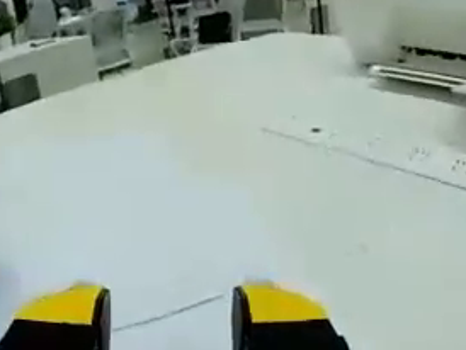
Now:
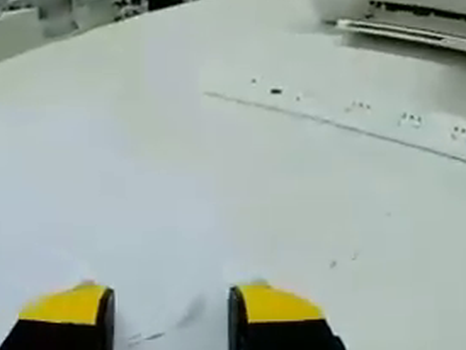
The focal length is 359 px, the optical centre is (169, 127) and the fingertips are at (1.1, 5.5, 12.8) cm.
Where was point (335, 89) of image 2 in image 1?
[365, 128]
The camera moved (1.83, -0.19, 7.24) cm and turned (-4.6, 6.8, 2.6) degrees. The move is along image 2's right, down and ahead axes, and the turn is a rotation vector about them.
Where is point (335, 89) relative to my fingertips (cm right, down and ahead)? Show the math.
Same point in image 1: (365, 128)
Lens distortion: too large to triangulate
Depth by eye ≈ 27.5 cm
Right of the camera ≈ 13.9 cm
Down from the camera ≈ -3.2 cm
From the fingertips = (right, down, depth) - fingertips = (13.9, -3.2, 27.5) - (1.1, 5.5, 12.8) = (12.8, -8.7, 14.7) cm
If I closed now, would that point be between the fingertips? no
